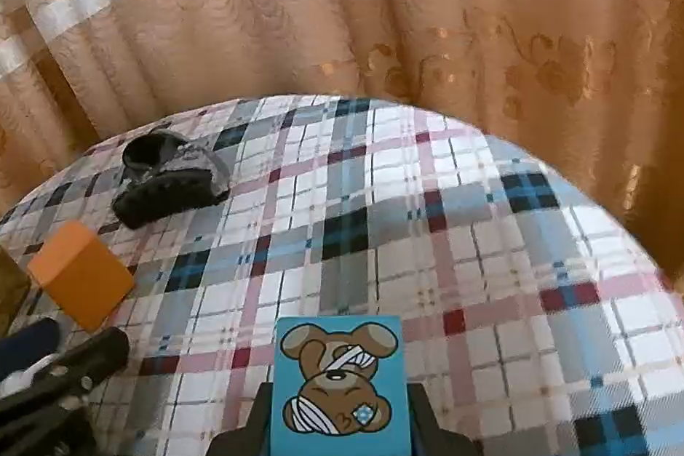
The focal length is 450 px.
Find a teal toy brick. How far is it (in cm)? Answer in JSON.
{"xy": [338, 431], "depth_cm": 9.6}
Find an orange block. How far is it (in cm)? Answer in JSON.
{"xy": [84, 276], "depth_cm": 19.3}
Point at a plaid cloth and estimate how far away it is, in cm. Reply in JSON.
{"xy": [549, 342], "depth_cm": 12.9}
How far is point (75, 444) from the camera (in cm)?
10.9
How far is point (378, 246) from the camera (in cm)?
18.1
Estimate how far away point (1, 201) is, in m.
0.437
